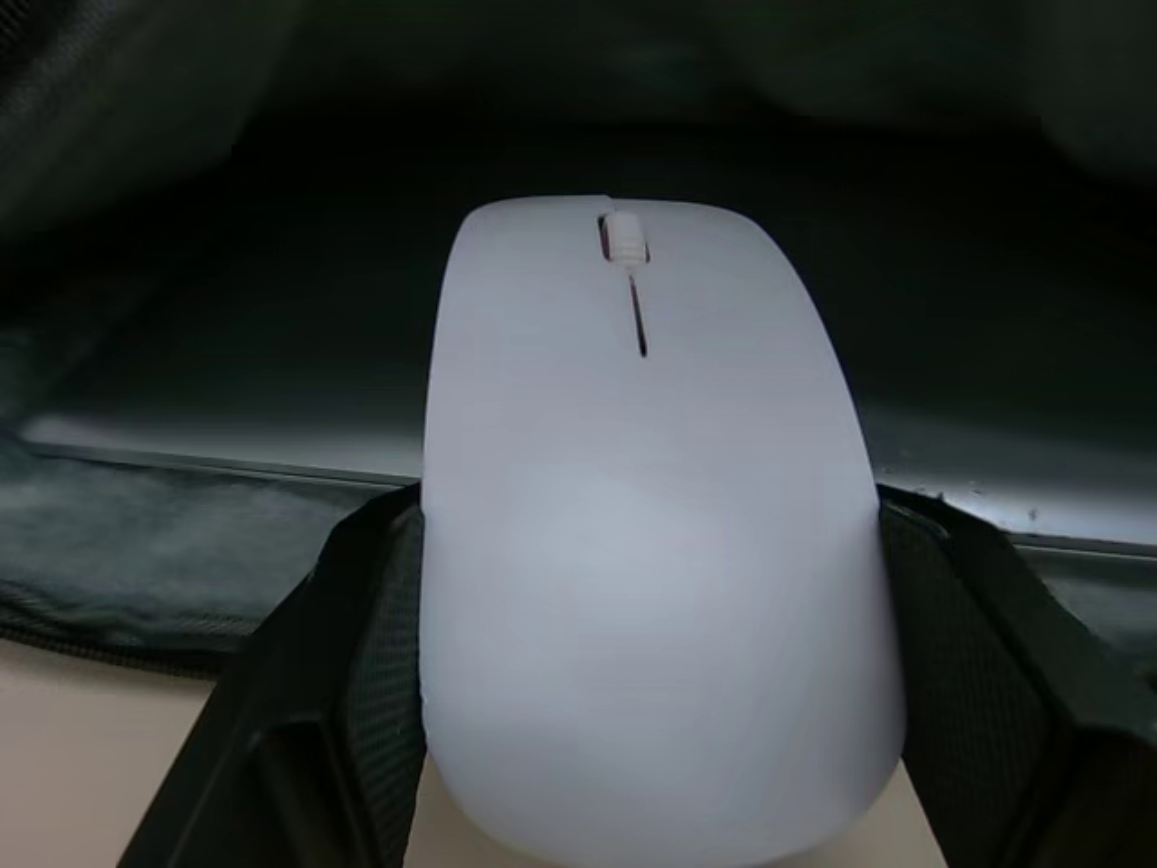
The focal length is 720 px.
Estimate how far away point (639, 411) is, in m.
0.09
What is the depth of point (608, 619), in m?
0.07
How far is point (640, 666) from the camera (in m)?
0.07
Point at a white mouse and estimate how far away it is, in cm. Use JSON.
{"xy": [660, 660], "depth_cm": 7.4}
